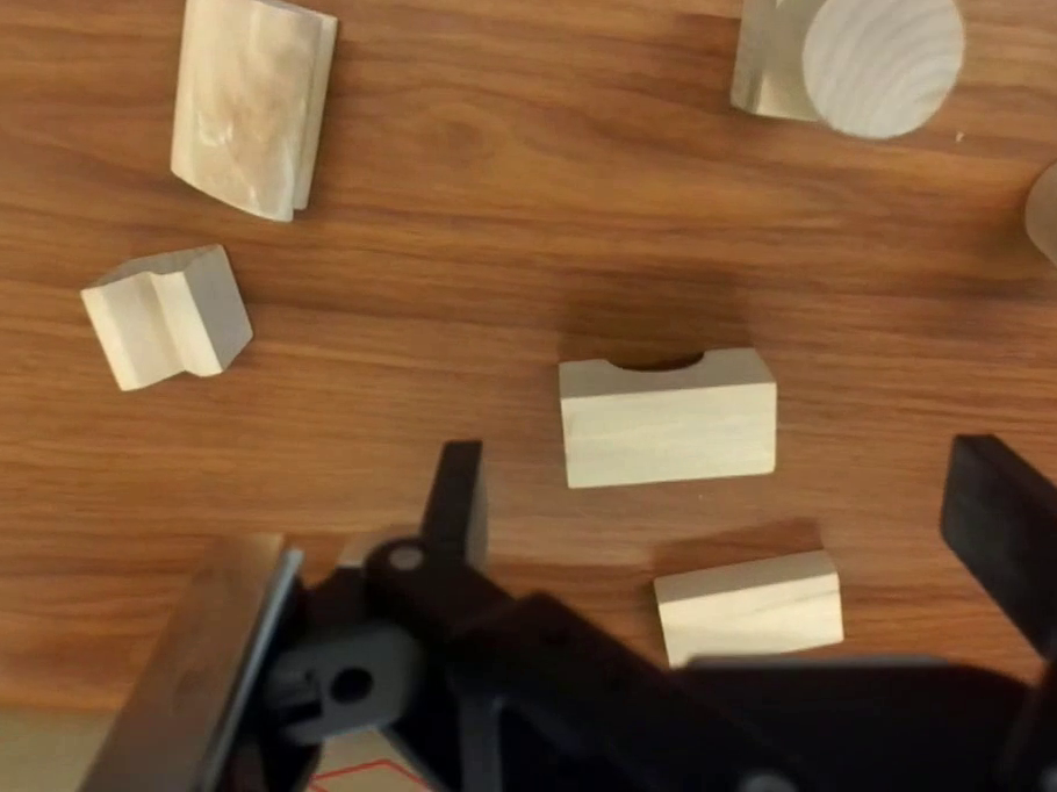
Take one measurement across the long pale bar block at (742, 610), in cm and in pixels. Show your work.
Actual size ~ 6.2 cm
Endpoints: (660, 625), (840, 594)
Apparent size = sqrt((840 - 660)**2 + (625 - 594)**2) = 183 px
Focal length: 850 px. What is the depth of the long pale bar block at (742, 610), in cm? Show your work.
Distance from the camera = focal length * actual size / apparent size = 850 * 6.2 / 183 = 28.8 cm
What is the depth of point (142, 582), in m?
0.302
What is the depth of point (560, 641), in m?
0.090
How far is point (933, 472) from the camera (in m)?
0.288
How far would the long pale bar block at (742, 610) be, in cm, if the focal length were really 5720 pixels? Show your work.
Distance from the camera = focal length * actual size / apparent size = 5720 * 6.2 / 183 = 193.8 cm
